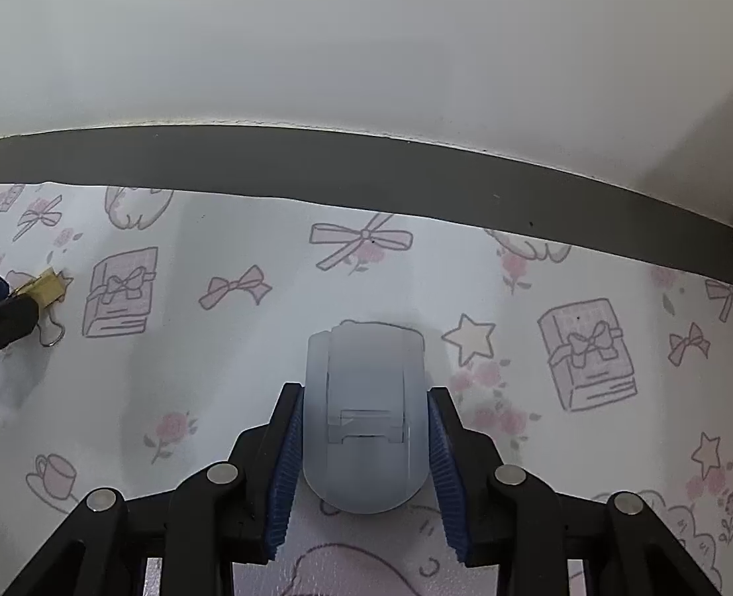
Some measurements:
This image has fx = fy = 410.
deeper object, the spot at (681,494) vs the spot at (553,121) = the spot at (553,121)
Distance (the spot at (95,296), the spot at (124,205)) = 51 millimetres
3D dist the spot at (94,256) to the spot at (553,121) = 218 millimetres
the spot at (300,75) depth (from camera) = 164 millimetres
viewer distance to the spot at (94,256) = 159 millimetres
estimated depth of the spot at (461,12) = 123 millimetres
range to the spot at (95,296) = 149 millimetres
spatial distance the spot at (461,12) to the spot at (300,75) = 78 millimetres
